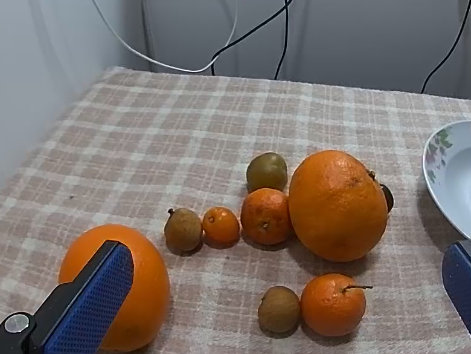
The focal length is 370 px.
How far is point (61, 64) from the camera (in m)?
0.36
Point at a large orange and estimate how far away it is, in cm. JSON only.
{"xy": [337, 204], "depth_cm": 21.1}
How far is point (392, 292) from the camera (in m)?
0.22
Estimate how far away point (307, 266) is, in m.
0.24
